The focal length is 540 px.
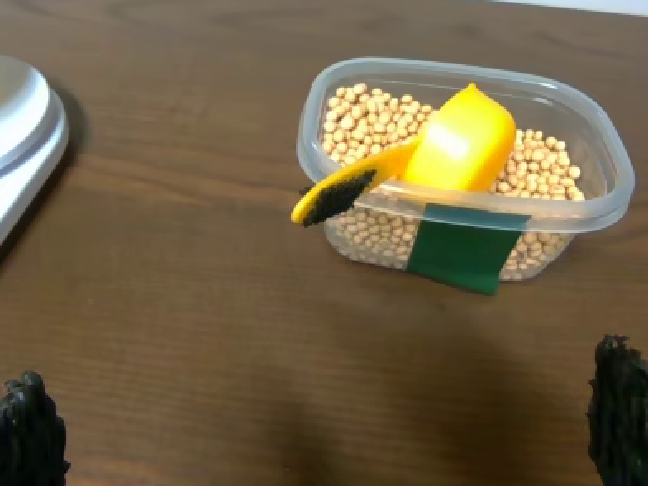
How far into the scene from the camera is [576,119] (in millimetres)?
294

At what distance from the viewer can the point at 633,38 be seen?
516 millimetres

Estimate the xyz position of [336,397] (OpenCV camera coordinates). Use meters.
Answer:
(0.005, 0.070, 0.245)

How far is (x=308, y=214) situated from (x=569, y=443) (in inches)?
6.29

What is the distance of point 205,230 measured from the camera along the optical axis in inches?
12.10

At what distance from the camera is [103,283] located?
10.88 inches

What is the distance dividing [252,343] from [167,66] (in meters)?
0.267

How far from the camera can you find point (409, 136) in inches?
11.52

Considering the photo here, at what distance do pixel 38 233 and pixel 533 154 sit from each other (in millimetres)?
278

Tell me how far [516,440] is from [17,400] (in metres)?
0.213

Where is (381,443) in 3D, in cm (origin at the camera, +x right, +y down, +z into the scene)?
(2.4, 8.5, 23.2)

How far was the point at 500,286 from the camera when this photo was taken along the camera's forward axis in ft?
0.973

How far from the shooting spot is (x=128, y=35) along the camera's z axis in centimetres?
45.5

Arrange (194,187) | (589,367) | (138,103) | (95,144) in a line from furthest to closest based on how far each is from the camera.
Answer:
(138,103), (95,144), (194,187), (589,367)

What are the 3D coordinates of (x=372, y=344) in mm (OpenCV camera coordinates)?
(24, 50, 266)

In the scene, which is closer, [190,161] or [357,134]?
[357,134]

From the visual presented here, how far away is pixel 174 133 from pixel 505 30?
1.107ft

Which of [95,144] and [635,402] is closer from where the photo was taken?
[635,402]

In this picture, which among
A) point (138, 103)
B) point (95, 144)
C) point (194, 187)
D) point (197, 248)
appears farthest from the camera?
point (138, 103)

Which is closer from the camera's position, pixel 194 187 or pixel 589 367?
pixel 589 367

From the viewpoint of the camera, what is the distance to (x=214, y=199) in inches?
12.79

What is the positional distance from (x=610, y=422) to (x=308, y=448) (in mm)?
160

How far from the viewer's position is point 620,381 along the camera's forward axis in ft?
0.282
